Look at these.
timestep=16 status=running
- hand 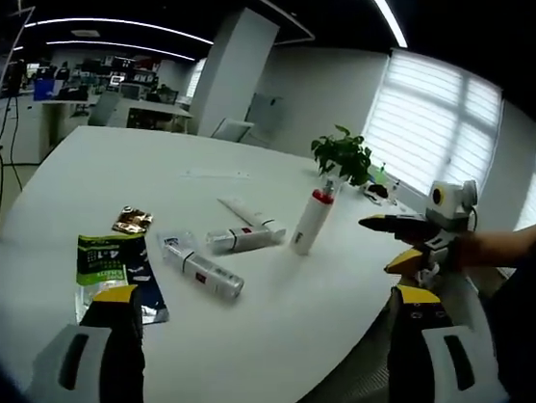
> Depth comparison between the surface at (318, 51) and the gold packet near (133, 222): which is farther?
the surface at (318, 51)
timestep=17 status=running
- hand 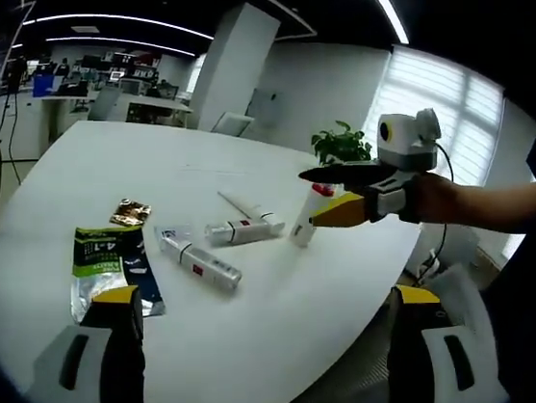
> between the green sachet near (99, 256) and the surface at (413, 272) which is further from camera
the surface at (413, 272)
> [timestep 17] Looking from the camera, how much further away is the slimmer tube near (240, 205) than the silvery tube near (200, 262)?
around 22.8 cm
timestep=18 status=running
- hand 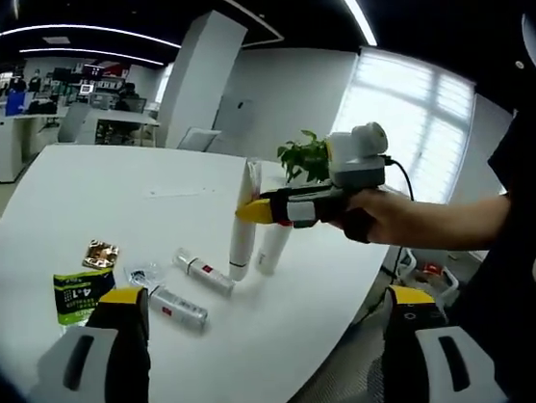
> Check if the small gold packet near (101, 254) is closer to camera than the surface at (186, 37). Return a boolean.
true
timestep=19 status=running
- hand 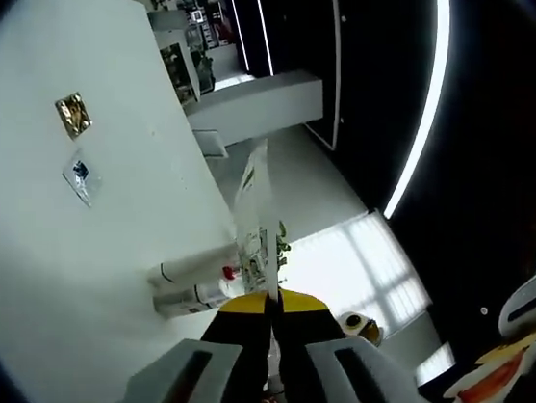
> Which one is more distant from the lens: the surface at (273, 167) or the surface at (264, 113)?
the surface at (273, 167)
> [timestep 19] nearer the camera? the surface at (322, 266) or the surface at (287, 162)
the surface at (322, 266)
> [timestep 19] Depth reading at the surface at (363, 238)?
around 270.7 cm
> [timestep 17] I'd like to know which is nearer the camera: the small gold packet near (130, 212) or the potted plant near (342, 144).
the small gold packet
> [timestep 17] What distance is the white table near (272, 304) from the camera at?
around 25.6 cm
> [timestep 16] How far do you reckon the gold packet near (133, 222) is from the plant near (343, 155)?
around 100.2 cm
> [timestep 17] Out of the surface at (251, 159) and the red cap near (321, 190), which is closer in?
the red cap near (321, 190)
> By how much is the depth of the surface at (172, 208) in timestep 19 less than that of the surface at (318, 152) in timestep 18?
61.6 cm
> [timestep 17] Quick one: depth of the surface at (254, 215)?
around 42.5 cm
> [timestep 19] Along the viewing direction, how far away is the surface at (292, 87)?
around 274.1 cm
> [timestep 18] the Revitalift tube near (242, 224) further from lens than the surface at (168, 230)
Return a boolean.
false
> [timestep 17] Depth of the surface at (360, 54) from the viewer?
around 222.8 cm
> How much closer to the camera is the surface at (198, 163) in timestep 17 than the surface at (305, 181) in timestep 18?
50.1 cm
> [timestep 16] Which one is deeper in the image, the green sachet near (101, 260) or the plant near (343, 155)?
the plant
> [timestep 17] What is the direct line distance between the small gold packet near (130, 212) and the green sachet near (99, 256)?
around 11.9 cm
